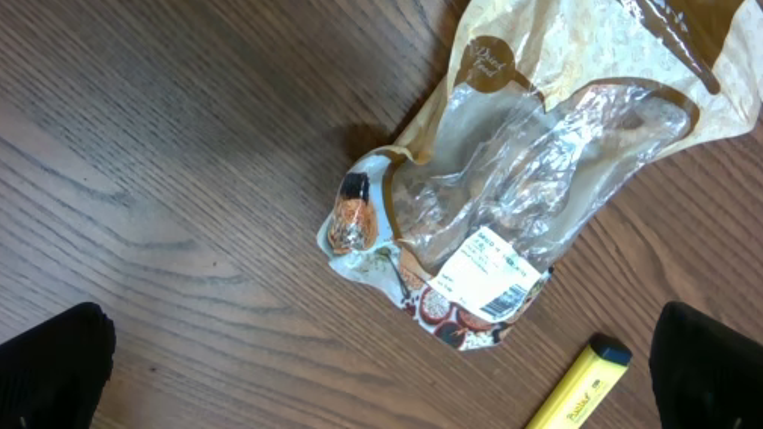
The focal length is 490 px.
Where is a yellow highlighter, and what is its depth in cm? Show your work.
Location: (597, 370)
Edge pixels: (564, 378), (598, 403)
Size in the image = sqrt((598 - 564)^2 + (403 - 378)^2) = 42 px
Physical size: about 2.5 cm
Distance = focal length * physical size / size in the image = 490 * 2.5 / 42 = 29.2 cm
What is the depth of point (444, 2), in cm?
20.9
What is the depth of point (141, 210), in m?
0.231
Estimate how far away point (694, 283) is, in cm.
28.2
